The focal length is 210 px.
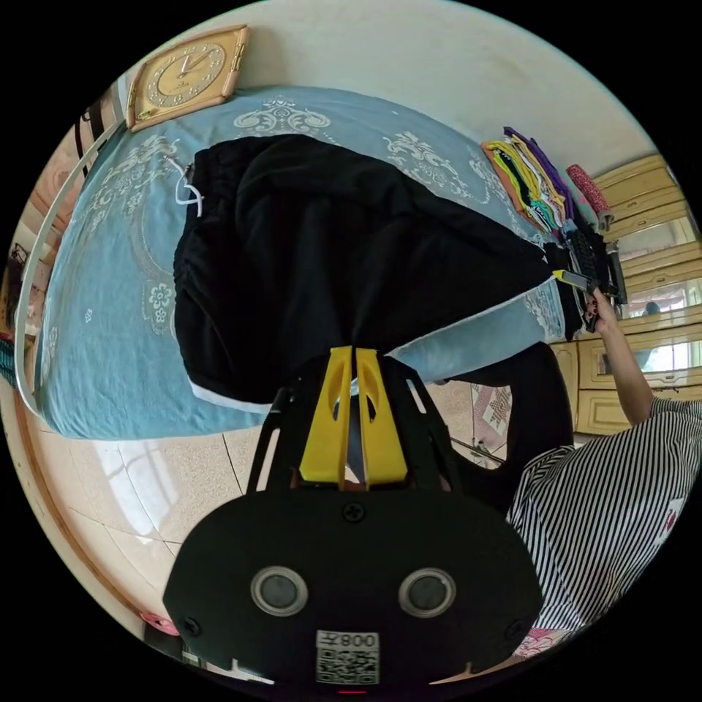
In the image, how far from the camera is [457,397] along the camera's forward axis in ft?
3.323

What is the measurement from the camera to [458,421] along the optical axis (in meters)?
1.017

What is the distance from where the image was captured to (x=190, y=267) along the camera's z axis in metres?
0.184

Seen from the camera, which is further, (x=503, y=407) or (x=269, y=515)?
(x=503, y=407)

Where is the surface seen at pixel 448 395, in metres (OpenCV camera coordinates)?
(0.492, 0.197, 0.995)

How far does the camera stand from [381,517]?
0.149 ft

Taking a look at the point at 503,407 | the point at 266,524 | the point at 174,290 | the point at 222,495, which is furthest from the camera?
the point at 503,407

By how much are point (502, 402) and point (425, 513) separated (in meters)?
1.446

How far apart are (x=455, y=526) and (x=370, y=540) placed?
0.080ft

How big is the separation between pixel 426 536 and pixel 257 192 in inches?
14.60

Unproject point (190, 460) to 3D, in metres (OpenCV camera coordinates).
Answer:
(-0.667, 0.420, 0.614)

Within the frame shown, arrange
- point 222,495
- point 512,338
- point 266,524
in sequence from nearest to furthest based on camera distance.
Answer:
point 266,524 → point 512,338 → point 222,495

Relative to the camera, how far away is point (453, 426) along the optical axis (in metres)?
1.010

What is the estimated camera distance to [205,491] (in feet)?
2.033

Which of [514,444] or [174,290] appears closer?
[174,290]

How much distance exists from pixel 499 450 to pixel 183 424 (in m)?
1.632

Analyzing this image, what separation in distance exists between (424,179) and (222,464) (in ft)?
3.799

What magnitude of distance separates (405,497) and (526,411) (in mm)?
598

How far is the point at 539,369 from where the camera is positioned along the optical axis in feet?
1.441

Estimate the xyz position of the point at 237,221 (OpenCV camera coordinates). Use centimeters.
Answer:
(-16.1, -18.8, 22.0)

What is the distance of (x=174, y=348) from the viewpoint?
0.209 m

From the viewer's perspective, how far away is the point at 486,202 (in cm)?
45.8
